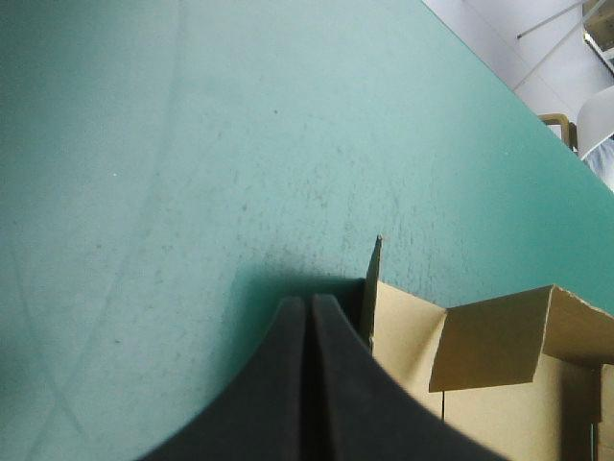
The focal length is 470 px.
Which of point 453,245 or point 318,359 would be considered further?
point 453,245

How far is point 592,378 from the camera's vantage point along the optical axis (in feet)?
1.63

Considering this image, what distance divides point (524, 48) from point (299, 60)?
275.4cm

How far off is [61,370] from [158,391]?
0.166ft

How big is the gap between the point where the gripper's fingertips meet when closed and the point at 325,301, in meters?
0.01

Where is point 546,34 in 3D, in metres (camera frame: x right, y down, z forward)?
(1.492, -1.062, 2.949)

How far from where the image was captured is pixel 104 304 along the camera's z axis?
0.810 feet

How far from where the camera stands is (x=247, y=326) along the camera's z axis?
29.8cm

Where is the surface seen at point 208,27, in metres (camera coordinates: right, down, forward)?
(-0.066, -0.125, 0.332)

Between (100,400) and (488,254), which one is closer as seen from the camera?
(100,400)

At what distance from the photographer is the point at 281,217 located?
13.18 inches

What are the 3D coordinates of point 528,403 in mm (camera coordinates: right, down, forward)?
(203, 179, 435)

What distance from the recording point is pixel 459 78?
0.54 meters

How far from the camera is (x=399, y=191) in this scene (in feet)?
1.41

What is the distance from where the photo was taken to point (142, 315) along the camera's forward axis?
0.847ft

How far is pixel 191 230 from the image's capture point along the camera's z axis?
288 millimetres

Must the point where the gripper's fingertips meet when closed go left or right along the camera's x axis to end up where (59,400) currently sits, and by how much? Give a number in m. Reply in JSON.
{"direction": "left", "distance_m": 0.116}

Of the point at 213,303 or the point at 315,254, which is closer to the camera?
the point at 213,303

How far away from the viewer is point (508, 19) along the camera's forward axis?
2.67 m

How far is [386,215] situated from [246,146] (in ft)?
0.48

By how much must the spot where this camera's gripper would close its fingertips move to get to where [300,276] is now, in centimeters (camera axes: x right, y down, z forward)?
(-0.4, 1.8, 21.4)

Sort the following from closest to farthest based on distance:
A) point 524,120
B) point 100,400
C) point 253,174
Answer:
point 100,400 < point 253,174 < point 524,120

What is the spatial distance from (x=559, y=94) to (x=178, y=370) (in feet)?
9.97

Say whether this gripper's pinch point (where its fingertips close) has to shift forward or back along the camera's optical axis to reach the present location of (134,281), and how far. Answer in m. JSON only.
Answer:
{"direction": "forward", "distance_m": 0.139}

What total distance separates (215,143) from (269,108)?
59 millimetres

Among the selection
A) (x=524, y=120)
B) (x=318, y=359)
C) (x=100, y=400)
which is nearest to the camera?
(x=318, y=359)

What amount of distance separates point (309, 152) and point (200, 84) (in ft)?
0.32
